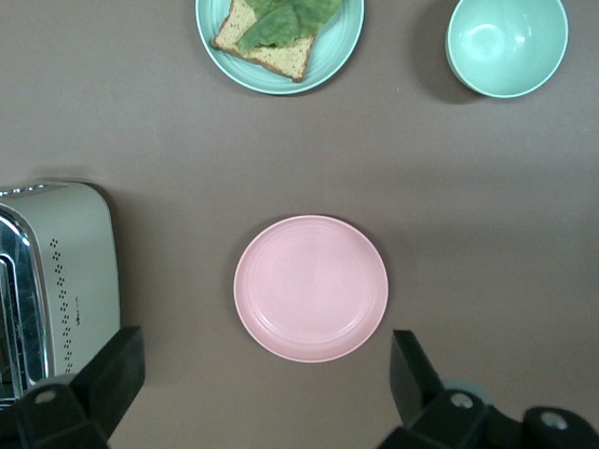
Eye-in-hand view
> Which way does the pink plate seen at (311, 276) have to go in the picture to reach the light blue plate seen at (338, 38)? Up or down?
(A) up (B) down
A
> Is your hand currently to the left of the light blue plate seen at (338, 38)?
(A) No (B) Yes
B
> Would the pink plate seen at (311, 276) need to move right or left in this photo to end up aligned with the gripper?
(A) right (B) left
B
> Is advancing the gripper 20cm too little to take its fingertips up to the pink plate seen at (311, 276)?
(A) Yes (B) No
A
